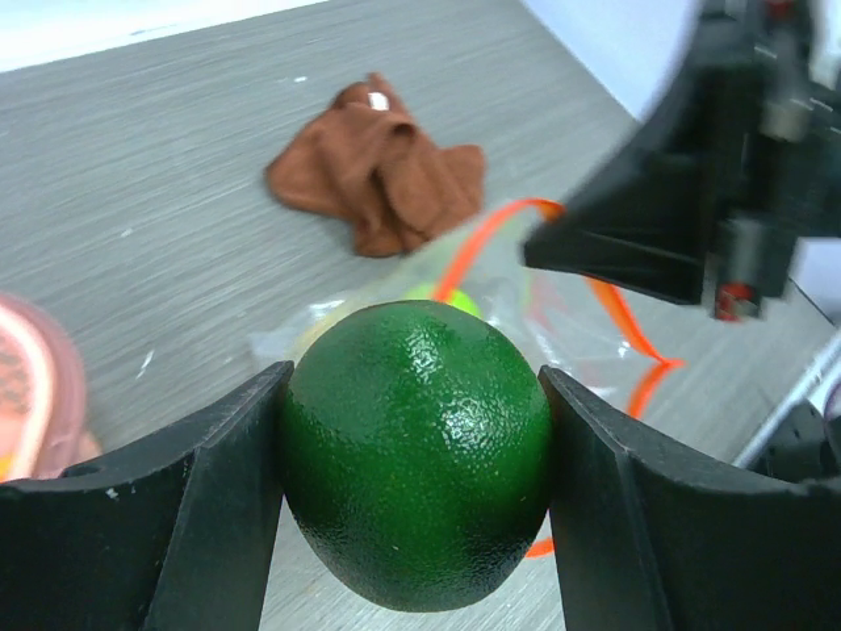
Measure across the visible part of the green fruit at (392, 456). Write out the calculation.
Actual size ≈ 5.9 cm
Edges: (280, 456), (549, 456)
Size in the image = 549 − 280 = 269 px
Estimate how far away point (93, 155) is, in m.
0.465
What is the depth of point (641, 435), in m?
0.093
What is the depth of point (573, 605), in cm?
10.8
